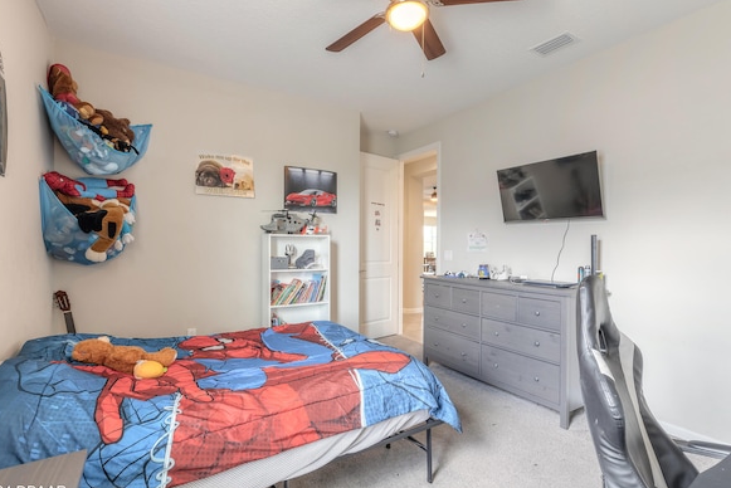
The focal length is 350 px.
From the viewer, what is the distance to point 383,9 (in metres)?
2.28

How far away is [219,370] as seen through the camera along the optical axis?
1.82 metres

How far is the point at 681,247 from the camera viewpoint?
2.30 m

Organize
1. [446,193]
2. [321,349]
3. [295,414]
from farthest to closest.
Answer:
[446,193]
[321,349]
[295,414]

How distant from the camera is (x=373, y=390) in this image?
163 centimetres

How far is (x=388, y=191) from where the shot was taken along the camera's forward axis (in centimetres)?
470

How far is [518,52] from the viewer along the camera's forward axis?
2.74 meters

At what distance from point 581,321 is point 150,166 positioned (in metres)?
3.24

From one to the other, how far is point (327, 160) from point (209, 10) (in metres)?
1.80

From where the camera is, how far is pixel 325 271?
3.66 m

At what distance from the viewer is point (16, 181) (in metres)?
1.82

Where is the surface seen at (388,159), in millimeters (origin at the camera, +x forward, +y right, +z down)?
(4696, 305, -1130)

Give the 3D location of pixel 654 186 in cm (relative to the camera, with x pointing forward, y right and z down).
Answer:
(243, 201, -40)

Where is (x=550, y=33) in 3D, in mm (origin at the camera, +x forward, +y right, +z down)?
(2475, 1303, -1481)

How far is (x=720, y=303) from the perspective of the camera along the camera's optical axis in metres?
2.13

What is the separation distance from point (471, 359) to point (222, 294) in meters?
2.35

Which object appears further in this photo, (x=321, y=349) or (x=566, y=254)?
(x=566, y=254)

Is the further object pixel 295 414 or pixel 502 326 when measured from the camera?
pixel 502 326

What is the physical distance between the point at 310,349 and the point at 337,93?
102 inches

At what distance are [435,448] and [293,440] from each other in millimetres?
1161

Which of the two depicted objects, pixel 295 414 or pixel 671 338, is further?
pixel 671 338

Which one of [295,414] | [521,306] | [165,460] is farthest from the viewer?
[521,306]

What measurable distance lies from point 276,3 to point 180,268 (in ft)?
7.23
